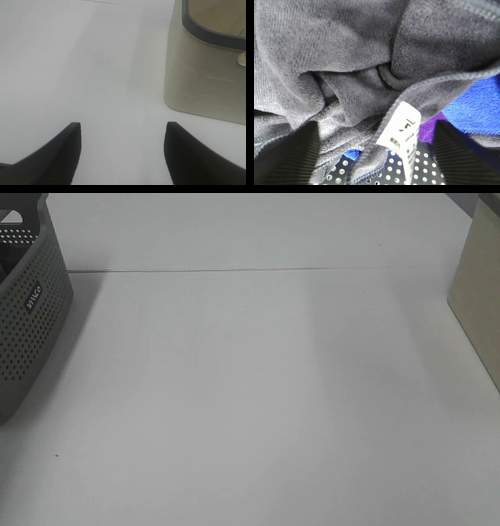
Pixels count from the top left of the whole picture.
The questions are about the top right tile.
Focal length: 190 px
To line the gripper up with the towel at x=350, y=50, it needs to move 0.6 inches to the left.
